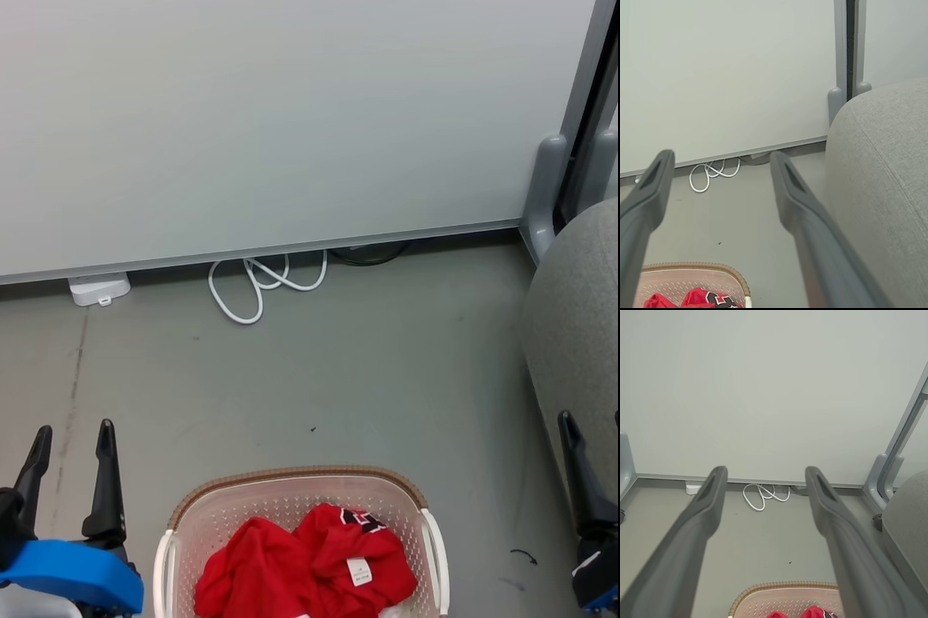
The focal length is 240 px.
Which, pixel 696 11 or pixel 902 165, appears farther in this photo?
pixel 696 11

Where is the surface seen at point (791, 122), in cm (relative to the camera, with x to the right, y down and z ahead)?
(5.3, -10.0, 79.5)

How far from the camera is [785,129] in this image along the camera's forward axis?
31.81 inches

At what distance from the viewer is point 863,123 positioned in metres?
0.408

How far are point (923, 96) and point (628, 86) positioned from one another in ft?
2.320

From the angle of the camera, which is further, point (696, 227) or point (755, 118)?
point (755, 118)

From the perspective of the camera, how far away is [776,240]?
2.092ft

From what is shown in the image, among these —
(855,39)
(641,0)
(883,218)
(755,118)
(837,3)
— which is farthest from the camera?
(755,118)

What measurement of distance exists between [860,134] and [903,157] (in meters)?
0.088

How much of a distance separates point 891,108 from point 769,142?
47.1 centimetres

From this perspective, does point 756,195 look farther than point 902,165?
Yes

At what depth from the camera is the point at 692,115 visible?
73.1 cm

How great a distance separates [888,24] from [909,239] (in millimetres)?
591

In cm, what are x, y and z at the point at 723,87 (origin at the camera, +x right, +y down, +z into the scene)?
(-14.8, -19.7, 69.2)

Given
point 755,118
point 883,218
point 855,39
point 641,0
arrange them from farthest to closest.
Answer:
point 755,118 → point 855,39 → point 641,0 → point 883,218

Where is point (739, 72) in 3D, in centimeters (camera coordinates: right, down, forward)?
(-9.8, -23.2, 67.3)

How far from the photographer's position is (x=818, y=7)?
1.997ft

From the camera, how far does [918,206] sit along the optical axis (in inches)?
10.66

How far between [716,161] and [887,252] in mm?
743

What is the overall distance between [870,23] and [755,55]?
0.972ft

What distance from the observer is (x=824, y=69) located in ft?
2.310

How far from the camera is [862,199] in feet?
1.149

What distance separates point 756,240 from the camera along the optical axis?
25.36 inches
